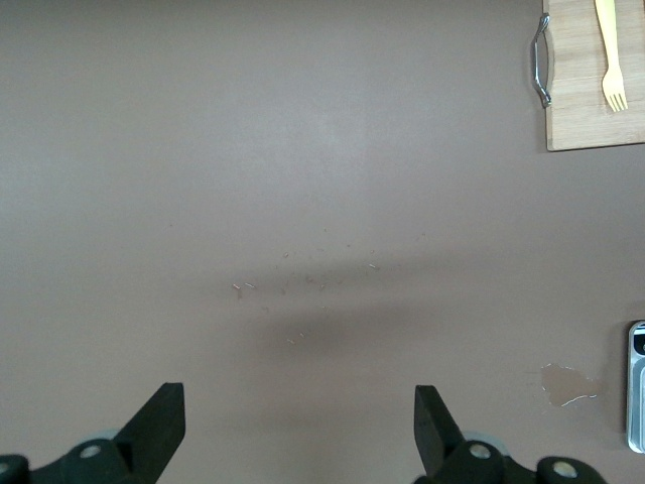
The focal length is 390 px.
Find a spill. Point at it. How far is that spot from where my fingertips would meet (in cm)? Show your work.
Where the fingertips would meet: pixel (301, 394), depth ~ 16.4 cm
Spill: pixel (565, 385), depth ~ 59.2 cm
Ahead = object depth - fingertip depth = 59.2 - 16.4 = 42.8 cm
Right of the fingertips ~ 37.8 cm
Down from the fingertips ~ 15.1 cm
Distance = sqrt(ahead**2 + right**2 + down**2) = sqrt(42.8**2 + 37.8**2 + 15.1**2) = 59.1 cm
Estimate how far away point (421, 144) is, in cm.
54.7
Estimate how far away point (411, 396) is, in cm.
59.9
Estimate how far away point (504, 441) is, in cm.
60.7
